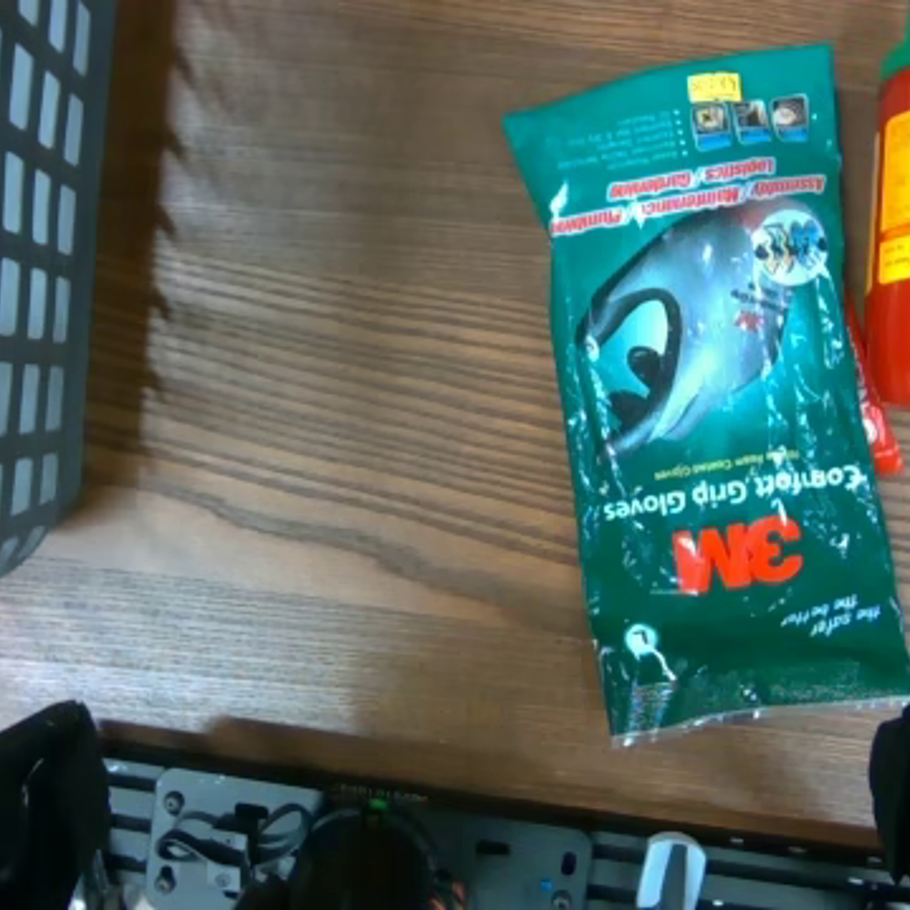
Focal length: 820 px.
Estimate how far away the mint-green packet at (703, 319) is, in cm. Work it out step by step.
Physical span ≈ 28.2 cm
Endpoints: (665, 68), (762, 708)
Span in the image = √((762 - 665)² + (708 - 68)²) = 647 px
Distance = focal length × physical span / span in the image = 820 × 28.2 / 647 = 35.7 cm
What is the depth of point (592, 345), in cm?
35.7
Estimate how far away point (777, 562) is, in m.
0.367
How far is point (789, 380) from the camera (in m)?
0.354
